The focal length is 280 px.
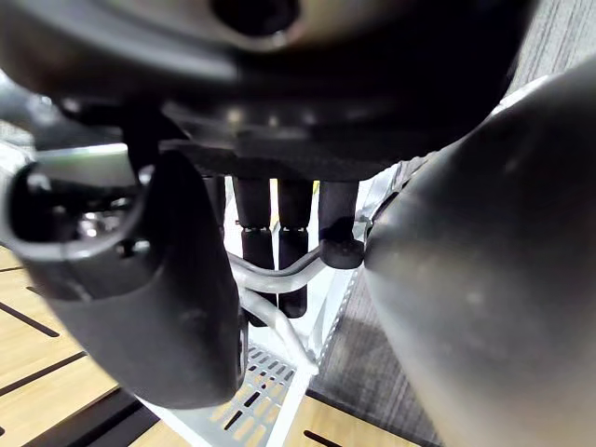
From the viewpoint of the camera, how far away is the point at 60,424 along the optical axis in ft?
1.194

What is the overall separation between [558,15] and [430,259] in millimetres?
775

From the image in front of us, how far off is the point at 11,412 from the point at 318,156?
1.794 ft

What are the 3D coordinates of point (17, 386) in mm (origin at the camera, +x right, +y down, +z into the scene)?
(-408, 228, 390)

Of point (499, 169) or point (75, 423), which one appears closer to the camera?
point (499, 169)

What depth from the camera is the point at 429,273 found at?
76mm

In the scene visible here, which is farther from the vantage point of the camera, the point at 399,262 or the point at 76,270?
the point at 399,262

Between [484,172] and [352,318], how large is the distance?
1.962ft

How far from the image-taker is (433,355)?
0.236 feet

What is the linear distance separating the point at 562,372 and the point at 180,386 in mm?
76

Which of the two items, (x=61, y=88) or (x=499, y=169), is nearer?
(x=61, y=88)

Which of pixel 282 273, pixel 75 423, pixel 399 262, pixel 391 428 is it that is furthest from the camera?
pixel 391 428

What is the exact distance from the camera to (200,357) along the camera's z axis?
0.204 feet

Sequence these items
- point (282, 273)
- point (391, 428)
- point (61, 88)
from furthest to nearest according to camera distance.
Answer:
point (391, 428), point (282, 273), point (61, 88)

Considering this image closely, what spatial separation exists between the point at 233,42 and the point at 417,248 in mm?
68

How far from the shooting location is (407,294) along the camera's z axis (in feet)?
0.269

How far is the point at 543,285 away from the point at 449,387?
0.033 meters

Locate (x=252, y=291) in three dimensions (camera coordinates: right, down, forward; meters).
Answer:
(-0.021, 0.027, 0.119)

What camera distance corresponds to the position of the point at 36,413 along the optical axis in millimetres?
365

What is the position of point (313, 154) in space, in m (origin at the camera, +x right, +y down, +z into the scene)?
(0.002, -0.015, 0.060)

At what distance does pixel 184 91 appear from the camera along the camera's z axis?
4.3 centimetres

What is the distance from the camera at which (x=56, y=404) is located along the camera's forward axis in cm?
38.7

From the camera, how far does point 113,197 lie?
0.046 m
